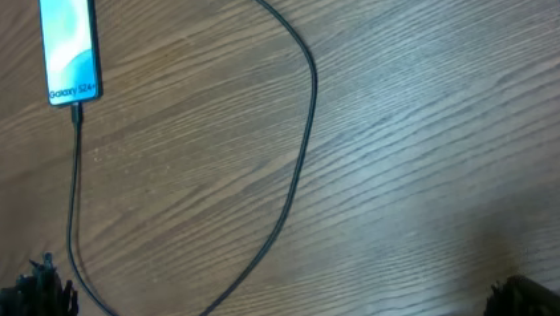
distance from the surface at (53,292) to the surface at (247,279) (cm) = 36.9
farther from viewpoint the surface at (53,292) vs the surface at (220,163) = surface at (220,163)
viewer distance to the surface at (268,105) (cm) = 42.6
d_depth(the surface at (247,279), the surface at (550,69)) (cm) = 10.5
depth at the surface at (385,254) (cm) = 39.4
